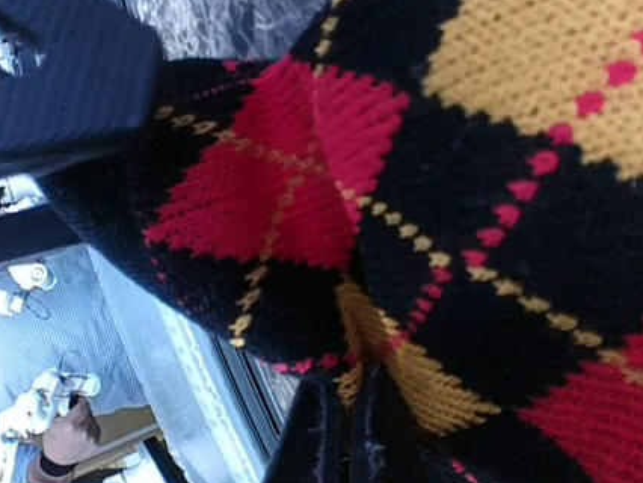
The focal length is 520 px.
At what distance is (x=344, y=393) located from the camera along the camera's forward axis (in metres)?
0.093

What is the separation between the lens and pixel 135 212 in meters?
0.078

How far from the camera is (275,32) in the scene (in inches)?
3.70

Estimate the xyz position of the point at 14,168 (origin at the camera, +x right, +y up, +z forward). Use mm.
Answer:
(-44, 10, 64)

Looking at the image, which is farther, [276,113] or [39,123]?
[276,113]

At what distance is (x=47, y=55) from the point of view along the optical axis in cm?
6.5

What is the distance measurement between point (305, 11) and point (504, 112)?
0.043 meters

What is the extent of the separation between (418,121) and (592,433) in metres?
0.052

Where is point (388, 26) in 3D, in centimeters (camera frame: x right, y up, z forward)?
(0.9, 2.9, 6.5)

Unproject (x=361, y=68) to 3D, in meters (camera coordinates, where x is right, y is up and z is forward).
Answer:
(0.006, 0.024, 0.070)

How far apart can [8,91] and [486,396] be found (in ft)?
0.280

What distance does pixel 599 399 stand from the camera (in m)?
0.062

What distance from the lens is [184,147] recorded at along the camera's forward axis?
8.0cm

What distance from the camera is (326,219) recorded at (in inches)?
3.49

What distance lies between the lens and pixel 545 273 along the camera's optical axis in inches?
2.44

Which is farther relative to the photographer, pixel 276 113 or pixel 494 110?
pixel 276 113

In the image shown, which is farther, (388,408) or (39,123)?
(388,408)

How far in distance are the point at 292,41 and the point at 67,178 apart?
4.7cm

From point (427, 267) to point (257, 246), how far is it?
0.095 feet

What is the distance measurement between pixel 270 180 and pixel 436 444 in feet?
0.187

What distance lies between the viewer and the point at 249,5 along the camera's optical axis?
3.91 inches
